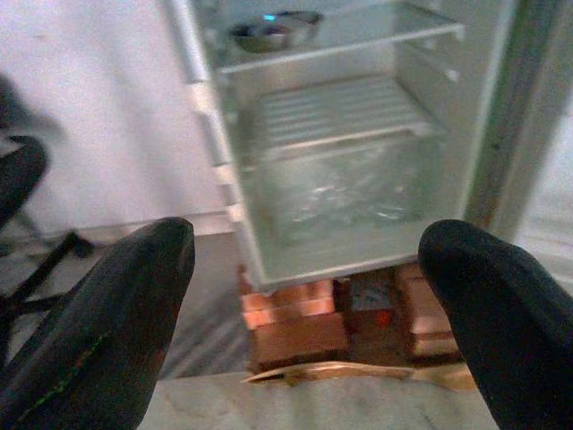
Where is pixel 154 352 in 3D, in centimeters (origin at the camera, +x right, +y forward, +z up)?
(-2.7, 7.5, -2.8)

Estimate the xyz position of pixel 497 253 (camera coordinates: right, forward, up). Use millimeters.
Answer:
(43, 75, -8)

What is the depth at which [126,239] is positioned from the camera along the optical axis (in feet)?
0.260

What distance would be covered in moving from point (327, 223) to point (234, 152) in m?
0.316

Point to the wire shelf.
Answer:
(336,112)

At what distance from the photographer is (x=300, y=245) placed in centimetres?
78.9

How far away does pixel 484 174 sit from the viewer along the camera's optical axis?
56.9 centimetres

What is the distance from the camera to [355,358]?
817mm

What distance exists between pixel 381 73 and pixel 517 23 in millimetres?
375

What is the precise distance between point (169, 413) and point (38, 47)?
2.897 feet

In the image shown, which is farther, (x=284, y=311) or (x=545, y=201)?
(x=284, y=311)

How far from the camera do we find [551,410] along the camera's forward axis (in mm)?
60

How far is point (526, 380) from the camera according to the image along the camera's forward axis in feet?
0.210

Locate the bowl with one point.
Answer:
(273, 32)

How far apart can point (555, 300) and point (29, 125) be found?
46.32 inches

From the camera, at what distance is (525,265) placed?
7.1 cm

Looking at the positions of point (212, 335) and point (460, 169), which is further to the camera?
point (212, 335)

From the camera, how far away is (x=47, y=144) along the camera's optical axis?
39.01 inches

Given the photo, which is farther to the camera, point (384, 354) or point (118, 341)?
point (384, 354)
